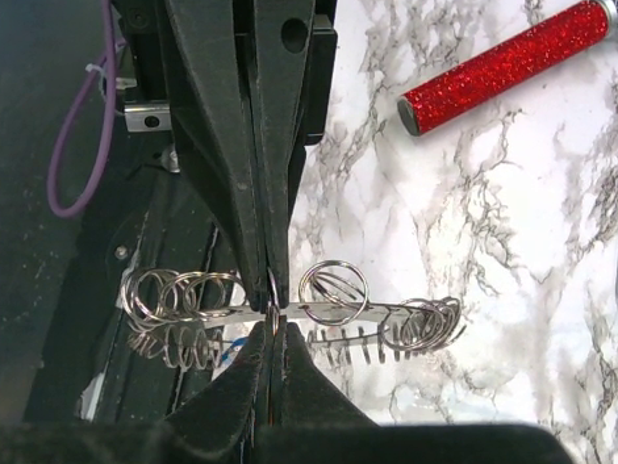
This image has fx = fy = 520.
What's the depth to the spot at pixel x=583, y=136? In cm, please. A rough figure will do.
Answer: 45 centimeters
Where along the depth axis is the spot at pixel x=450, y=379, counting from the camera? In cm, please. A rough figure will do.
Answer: 40 centimeters
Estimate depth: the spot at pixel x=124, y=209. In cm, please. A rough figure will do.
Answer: 47 centimeters
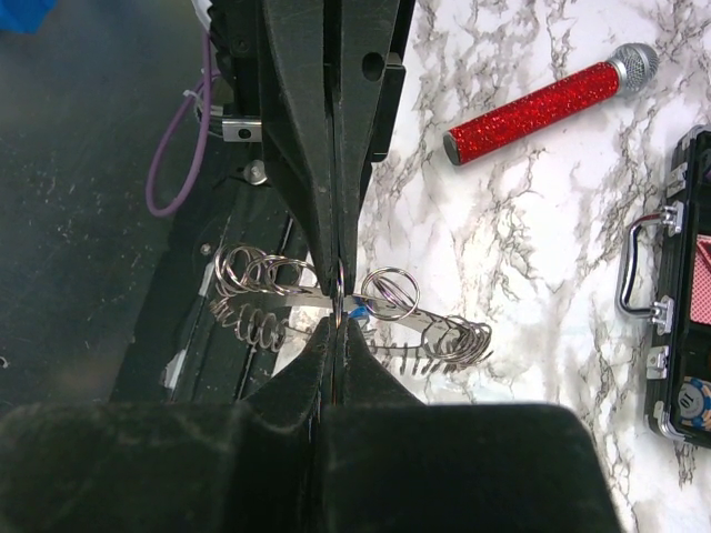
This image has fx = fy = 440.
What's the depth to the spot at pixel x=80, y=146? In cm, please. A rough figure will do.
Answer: 52 centimeters
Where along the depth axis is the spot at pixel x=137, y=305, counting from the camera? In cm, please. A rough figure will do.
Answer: 45 centimeters
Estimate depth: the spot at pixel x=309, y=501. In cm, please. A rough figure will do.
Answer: 6 centimeters
